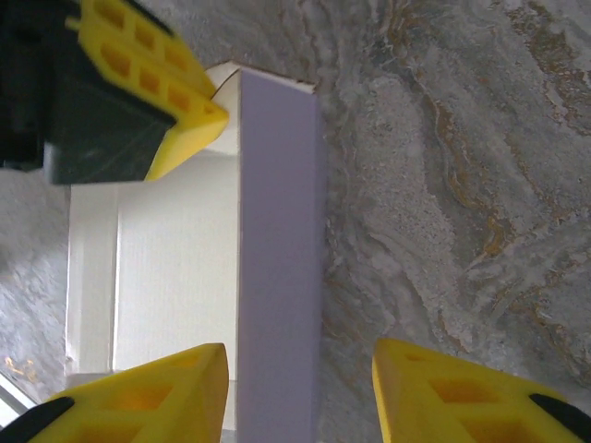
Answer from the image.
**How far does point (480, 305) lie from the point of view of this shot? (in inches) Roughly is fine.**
~11in

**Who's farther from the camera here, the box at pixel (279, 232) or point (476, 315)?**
Point (476, 315)

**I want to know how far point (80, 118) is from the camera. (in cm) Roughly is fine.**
~11cm

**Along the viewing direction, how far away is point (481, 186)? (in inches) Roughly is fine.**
~11in

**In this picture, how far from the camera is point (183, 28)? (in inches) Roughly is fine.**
~12in

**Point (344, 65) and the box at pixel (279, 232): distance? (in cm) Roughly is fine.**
~21cm

